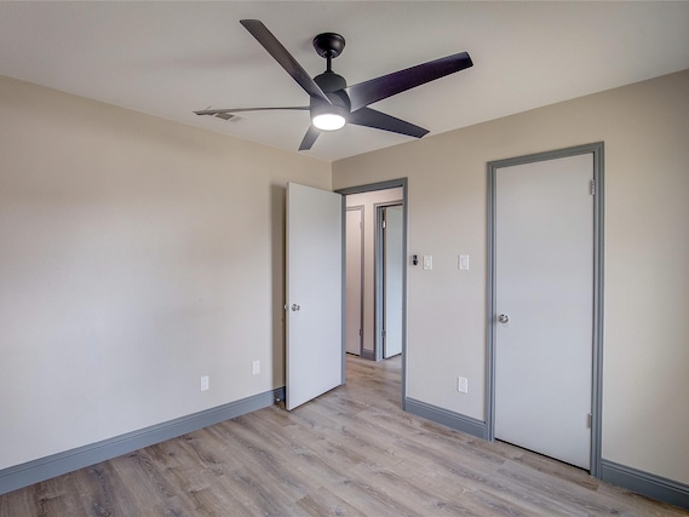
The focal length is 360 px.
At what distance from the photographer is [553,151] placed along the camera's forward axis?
251cm

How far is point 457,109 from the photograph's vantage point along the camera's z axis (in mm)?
2566

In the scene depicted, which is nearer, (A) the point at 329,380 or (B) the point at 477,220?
(B) the point at 477,220

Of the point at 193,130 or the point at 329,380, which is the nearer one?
the point at 193,130

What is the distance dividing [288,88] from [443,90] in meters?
0.96

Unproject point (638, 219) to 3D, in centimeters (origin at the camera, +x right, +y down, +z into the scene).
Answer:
(174, -23, 221)

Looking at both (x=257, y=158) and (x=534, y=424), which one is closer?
(x=534, y=424)

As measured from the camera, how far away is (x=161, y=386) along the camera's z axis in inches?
104

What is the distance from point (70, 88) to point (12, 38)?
1.71ft

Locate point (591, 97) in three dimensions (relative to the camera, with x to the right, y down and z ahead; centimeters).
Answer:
(157, -103, 236)

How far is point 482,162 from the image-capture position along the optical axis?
9.31ft

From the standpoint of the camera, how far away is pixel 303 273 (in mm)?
3348

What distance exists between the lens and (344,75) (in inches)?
81.4

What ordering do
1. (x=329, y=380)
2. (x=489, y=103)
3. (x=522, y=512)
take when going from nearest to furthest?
(x=522, y=512)
(x=489, y=103)
(x=329, y=380)

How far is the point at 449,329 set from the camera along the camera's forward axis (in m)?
3.01

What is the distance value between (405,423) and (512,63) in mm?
2708

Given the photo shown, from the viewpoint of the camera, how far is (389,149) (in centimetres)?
340

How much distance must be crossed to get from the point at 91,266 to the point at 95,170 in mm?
647

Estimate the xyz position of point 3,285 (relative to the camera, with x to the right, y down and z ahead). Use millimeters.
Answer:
(-1988, 155, 1994)

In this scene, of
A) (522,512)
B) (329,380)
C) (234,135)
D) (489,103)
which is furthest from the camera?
(329,380)

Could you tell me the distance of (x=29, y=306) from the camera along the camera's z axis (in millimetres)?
2076

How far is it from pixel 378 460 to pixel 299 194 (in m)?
2.26

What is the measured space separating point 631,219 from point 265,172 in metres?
2.74
